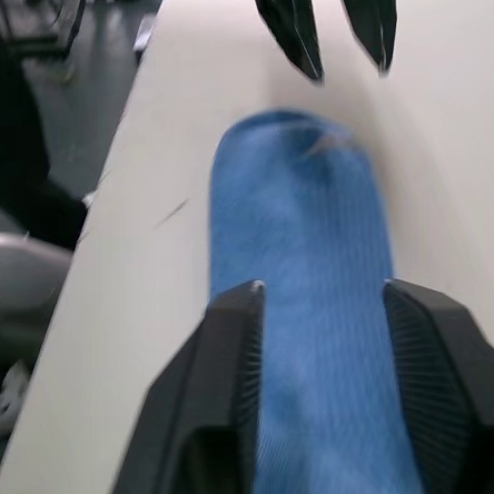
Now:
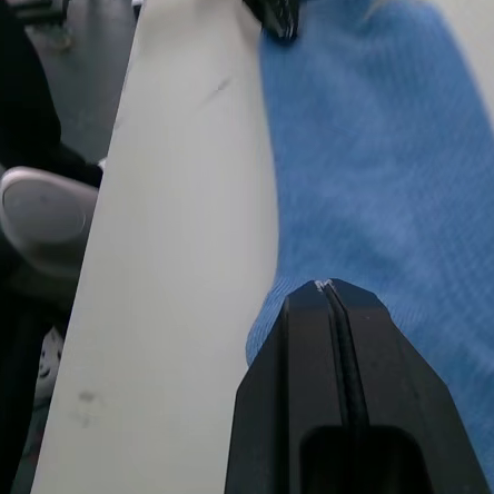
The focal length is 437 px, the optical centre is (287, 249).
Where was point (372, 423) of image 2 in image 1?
on the gripper
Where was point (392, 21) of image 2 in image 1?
[328, 165]
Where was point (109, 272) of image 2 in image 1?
[54, 382]
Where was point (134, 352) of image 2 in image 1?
[63, 462]
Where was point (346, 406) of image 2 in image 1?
on the gripper
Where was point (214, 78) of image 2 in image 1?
[172, 199]
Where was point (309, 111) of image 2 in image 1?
[246, 245]
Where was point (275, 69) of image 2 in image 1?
[224, 198]
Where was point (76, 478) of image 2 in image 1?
out of view
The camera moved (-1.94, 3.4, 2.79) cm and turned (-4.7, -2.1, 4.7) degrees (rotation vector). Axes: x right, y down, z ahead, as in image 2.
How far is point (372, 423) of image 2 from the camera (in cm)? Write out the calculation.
Match in image 1: it moves with the camera, so can't triangulate
Estimated depth: about 5.7 cm
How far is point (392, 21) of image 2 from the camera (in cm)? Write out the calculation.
Match in image 1: (328, 165)
Lens distortion: small
Corrected for the turn = (328, 165) rotated by (4.7, 2.1, -4.7) degrees = (336, 123)
Disparity in y = 123 - 21 = 102 px
Pixels from centre = 123 - 249 = -126 px
Depth = (focal length * move down - pixels from centre * move ahead) / disparity = (437 * 3.4 - (-126) * 2.79) / 102 = (1485.8 - (-351.54)) / 102 = 1837.34 / 102 = 18.0 cm
